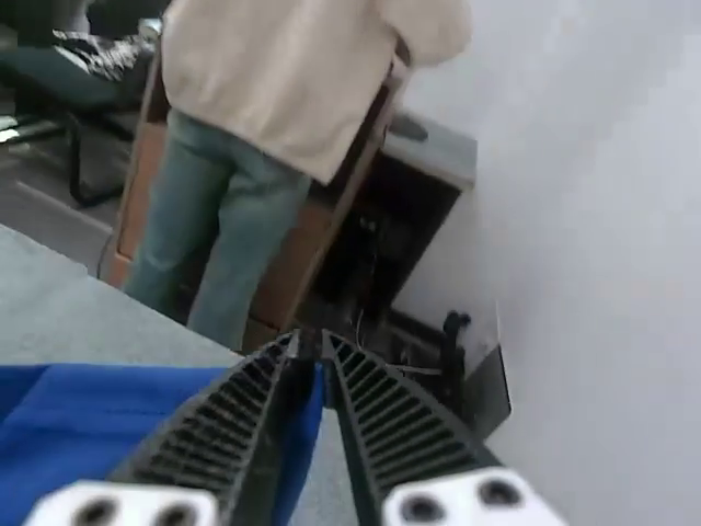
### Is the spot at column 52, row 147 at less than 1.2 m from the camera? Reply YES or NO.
NO

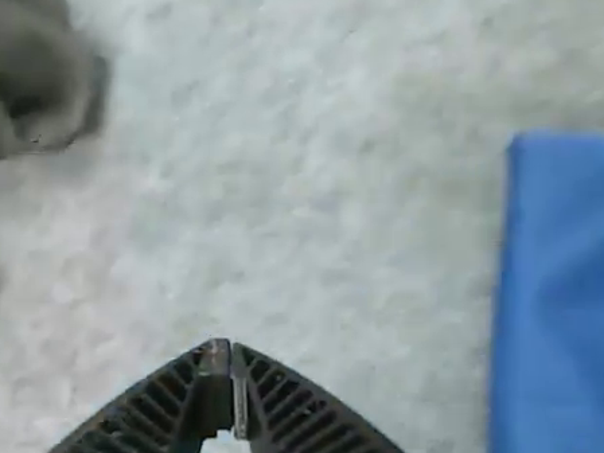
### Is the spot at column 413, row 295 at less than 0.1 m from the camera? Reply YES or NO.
NO

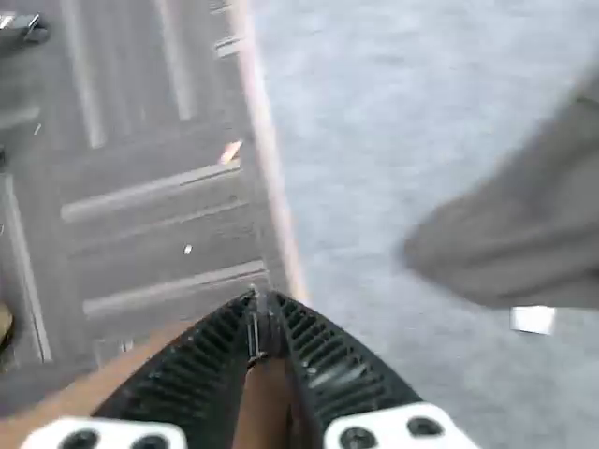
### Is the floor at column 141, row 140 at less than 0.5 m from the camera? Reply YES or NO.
YES

